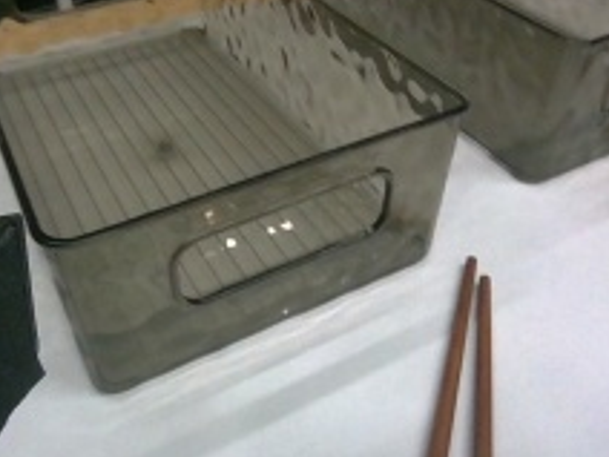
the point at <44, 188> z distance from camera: 11.8 in
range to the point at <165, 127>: 13.3 in
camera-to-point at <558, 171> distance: 12.4 in
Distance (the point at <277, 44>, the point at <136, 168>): 4.0 in
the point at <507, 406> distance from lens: 8.8 in
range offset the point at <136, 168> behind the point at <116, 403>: 3.7 in
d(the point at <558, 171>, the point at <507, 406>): 5.6 in
